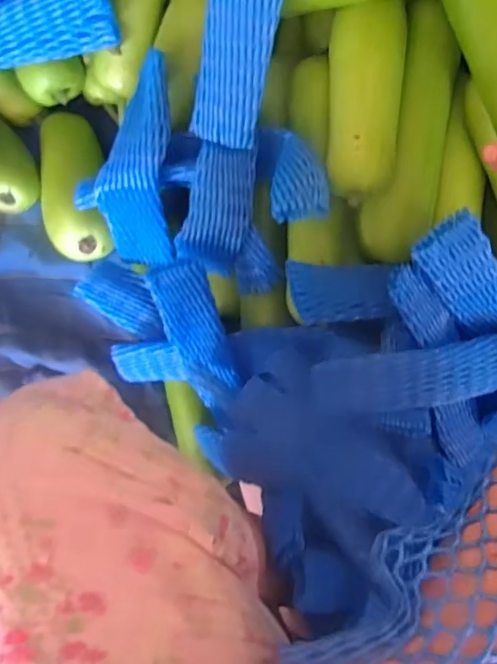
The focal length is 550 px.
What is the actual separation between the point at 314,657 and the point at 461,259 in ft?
0.894

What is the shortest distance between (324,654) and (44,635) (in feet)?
0.455

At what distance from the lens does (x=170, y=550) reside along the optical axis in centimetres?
29.5

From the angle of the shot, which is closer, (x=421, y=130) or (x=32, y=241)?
(x=421, y=130)

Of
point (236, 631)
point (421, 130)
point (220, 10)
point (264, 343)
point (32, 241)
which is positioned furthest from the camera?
point (32, 241)

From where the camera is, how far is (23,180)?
56.5cm

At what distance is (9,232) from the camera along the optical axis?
62.8 cm

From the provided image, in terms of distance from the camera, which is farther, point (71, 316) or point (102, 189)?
point (71, 316)

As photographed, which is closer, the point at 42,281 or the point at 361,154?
the point at 361,154

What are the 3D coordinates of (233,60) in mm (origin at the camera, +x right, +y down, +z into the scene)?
(-10, -203, 411)

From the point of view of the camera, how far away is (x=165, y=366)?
553 millimetres

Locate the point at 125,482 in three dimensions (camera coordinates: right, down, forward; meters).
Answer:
(-0.063, 0.078, 0.296)

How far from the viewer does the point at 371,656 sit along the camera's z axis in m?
0.283

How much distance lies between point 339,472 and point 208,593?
0.589 feet

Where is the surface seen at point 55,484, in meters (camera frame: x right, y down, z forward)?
(-0.088, 0.070, 0.267)

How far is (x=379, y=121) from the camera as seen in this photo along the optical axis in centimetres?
41.2

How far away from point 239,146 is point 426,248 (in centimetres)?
17.4

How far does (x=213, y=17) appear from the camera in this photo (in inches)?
15.50

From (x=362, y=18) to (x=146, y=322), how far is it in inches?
13.00

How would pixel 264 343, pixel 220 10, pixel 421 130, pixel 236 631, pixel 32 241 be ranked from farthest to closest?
pixel 32 241
pixel 264 343
pixel 421 130
pixel 220 10
pixel 236 631

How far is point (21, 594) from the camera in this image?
0.837 ft

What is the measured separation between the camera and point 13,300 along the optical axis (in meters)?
0.622

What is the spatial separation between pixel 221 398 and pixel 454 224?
23.0cm
